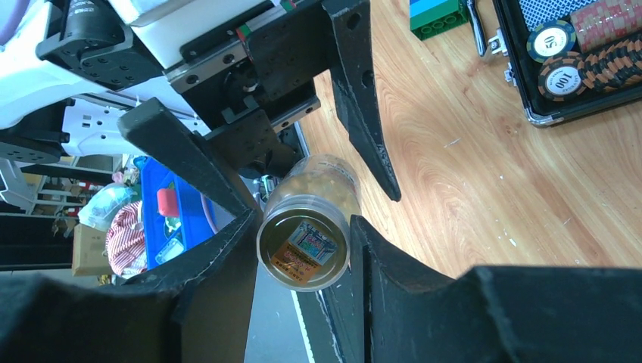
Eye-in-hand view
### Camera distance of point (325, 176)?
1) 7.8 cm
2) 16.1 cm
2

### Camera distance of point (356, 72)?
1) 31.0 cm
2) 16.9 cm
2

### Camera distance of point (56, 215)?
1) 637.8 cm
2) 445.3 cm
2

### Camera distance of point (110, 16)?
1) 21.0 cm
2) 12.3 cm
1

